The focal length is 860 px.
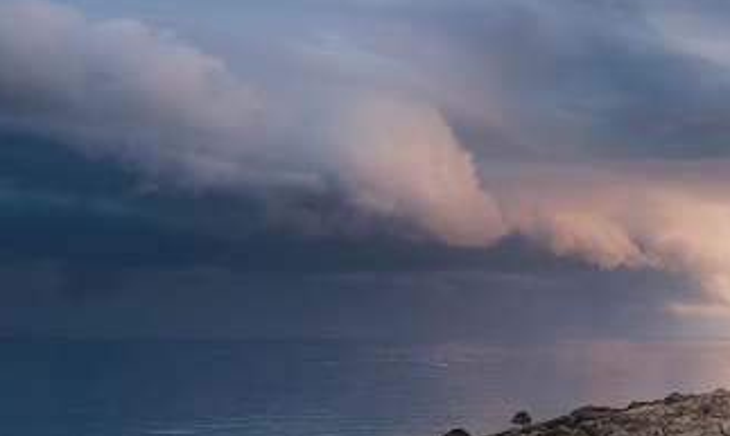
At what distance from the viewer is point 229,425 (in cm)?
5592

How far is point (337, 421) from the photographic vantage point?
187 ft

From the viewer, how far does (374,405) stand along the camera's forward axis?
67.1 meters

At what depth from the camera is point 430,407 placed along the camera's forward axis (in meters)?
64.1

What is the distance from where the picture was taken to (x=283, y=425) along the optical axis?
55222 millimetres

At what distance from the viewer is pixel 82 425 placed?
5800 centimetres

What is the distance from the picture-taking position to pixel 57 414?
65.6m

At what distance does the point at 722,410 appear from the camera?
1640 inches
